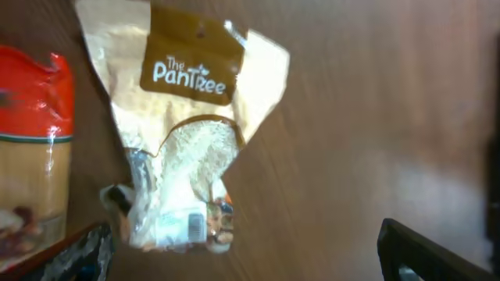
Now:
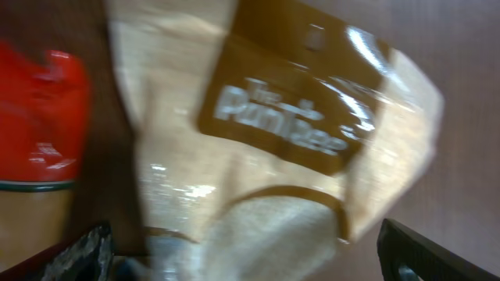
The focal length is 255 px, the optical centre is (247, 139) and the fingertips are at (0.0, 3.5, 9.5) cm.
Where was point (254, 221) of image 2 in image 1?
[186, 138]
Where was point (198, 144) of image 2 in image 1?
[145, 98]
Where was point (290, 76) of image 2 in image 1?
[188, 52]
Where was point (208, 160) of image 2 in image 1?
[153, 107]
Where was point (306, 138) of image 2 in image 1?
[204, 86]
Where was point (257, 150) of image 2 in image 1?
[180, 97]
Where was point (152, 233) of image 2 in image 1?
[130, 152]
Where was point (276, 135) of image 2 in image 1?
[187, 87]
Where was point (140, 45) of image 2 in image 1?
[102, 45]
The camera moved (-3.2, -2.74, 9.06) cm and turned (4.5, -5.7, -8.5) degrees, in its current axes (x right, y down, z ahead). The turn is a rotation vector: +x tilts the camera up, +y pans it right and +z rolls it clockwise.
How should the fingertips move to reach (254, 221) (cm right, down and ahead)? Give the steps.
Same point in image 1: (186, 138)
Lens distortion: small
Corrected for the turn = (186, 138) rotated by (-4.5, 5.7, 8.5) degrees = (211, 151)
Shift in y = 151 - 221 = -70 px
Pixels from centre = 151 - 139 = 12 px
Depth = (focal length * move down - pixels from centre * move ahead) / shift = (255 * (-2.74) - 12 * 9.06) / (-70) = (-698.7 - 108.72) / (-70) = -807.42 / (-70) = 11.5 cm
Right of the camera = (x - centre x) * depth / focal length = (254 - 247) * 11.5 / 255 = 0.3 cm
Down from the camera = (y - centre y) * depth / focal length = (221 - 139) * 11.5 / 255 = 3.7 cm
Offset = (right, down, depth) - fingertips = (0.3, 3.7, 11.5) - (0.0, 3.5, 9.5) = (0.3, 0.2, 2.0) cm
Between the fingers? no
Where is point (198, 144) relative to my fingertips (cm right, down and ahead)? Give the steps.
Same point in image 1: (145, 98)
Lens distortion: small
Corrected for the turn = (145, 98) rotated by (-4.5, 5.7, 8.5) degrees = (180, 107)
Shift in y = 107 - 144 = -37 px
Pixels from centre = 107 - 139 = -32 px
Depth = (focal length * move down - pixels from centre * move ahead) / shift = (255 * (-2.74) - (-32) * 9.06) / (-37) = (-698.7 - (-289.92)) / (-37) = -408.78 / (-37) = 11.0 cm
Right of the camera = (x - centre x) * depth / focal length = (198 - 247) * 11.0 / 255 = -2.1 cm
Down from the camera = (y - centre y) * depth / focal length = (144 - 139) * 11.0 / 255 = 0.2 cm
Offset = (right, down, depth) - fingertips = (-2.1, 0.2, 11.0) - (0.0, 3.5, 9.5) = (-2.1, -3.3, 1.5) cm
Between the fingers? no
